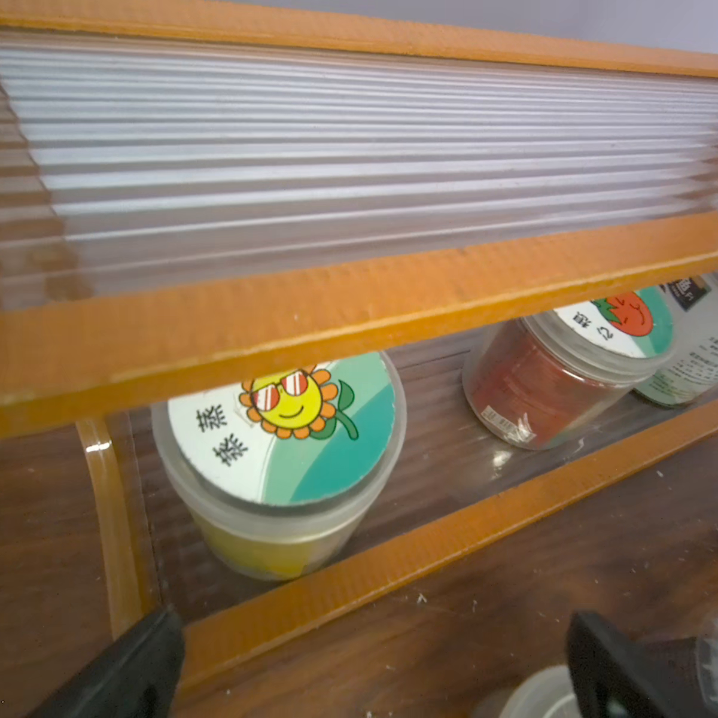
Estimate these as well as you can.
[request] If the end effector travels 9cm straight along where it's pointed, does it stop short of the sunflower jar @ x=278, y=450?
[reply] No.
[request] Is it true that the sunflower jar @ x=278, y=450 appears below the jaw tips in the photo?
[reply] No.
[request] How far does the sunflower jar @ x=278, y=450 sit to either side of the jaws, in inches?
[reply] Something like 1.1in to the left.
